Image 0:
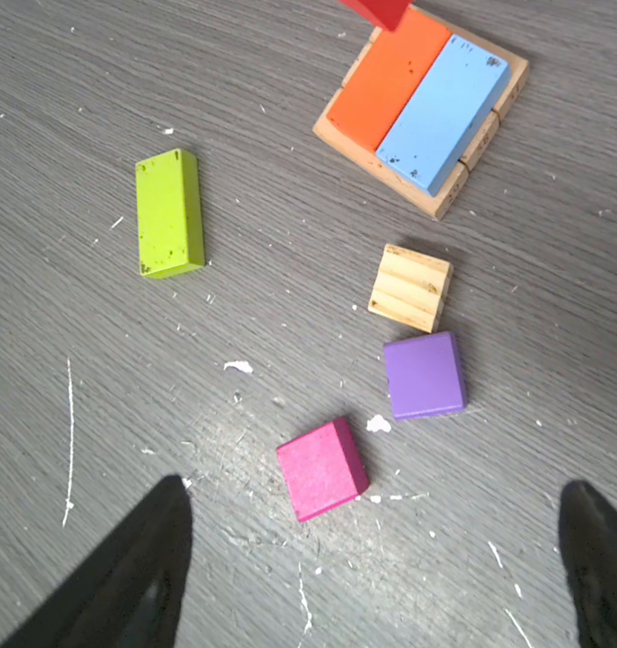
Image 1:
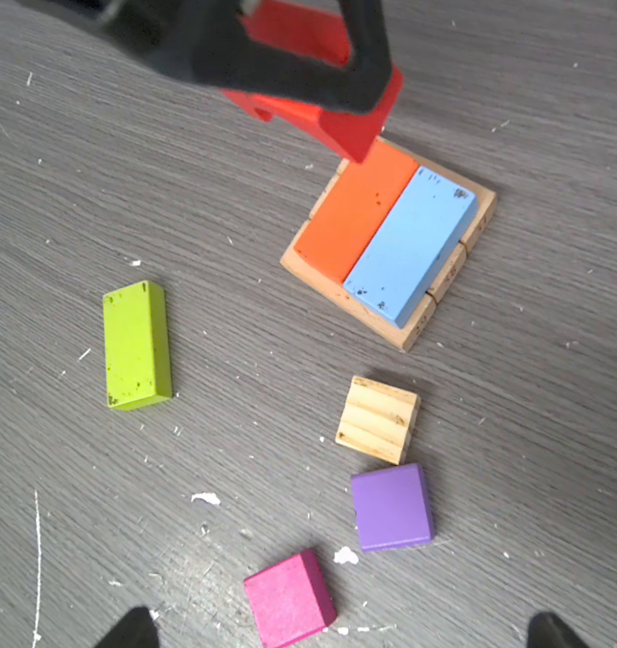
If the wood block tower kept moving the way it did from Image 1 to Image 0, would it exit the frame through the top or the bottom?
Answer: the top
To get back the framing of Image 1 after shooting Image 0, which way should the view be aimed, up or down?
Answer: up
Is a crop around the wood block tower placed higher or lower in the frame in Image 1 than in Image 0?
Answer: lower
